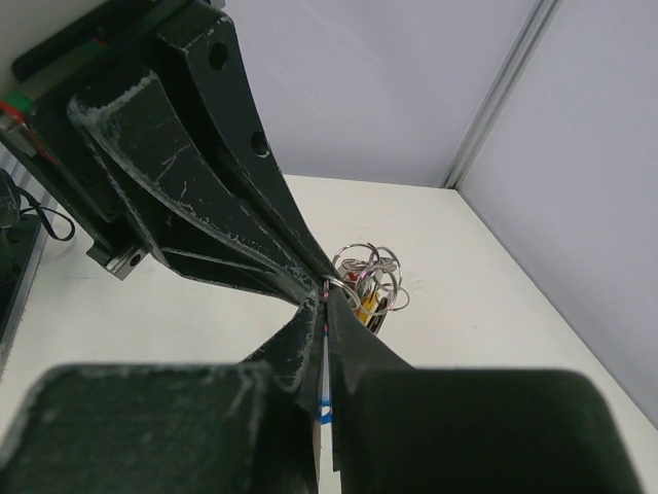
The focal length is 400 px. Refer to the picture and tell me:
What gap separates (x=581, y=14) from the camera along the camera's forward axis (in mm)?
625

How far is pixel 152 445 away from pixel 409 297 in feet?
1.770

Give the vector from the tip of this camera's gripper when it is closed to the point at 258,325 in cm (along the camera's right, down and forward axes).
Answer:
(-7.9, 6.7, 30.0)

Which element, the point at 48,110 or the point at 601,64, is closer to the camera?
the point at 48,110

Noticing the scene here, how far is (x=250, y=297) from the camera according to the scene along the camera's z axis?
1.560 ft

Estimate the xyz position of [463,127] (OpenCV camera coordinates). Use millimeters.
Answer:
(274, -253, 822)

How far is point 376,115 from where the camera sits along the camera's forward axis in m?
0.746

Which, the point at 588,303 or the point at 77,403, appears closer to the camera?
the point at 77,403

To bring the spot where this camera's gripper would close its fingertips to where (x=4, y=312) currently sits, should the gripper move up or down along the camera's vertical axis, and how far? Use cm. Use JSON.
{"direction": "down", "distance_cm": 4.2}

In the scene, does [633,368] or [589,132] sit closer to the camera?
[633,368]

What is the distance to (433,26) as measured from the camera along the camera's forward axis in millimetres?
660

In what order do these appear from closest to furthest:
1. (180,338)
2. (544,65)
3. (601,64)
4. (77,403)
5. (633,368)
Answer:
(77,403) → (180,338) → (633,368) → (601,64) → (544,65)

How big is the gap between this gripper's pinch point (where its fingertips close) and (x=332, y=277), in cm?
1.7

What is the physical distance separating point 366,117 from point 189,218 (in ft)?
2.203

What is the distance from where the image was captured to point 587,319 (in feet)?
1.985

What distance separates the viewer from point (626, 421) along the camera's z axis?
0.488m

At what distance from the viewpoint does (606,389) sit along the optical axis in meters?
0.519

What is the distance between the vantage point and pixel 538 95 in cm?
69.6

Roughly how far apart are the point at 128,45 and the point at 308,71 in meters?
0.600

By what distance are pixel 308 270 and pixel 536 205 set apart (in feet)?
2.150

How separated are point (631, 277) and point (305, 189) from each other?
1.644 ft

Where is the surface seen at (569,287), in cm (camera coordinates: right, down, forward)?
(38.2, 6.0, 63.5)

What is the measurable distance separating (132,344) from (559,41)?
0.773m

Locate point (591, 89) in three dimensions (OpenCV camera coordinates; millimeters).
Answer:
(401, -247, 607)

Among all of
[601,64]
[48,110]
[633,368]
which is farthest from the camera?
[601,64]

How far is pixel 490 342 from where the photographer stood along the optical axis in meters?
0.532

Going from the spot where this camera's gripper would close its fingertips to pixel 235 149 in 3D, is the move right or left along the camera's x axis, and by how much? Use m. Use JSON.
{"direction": "left", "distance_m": 0.030}
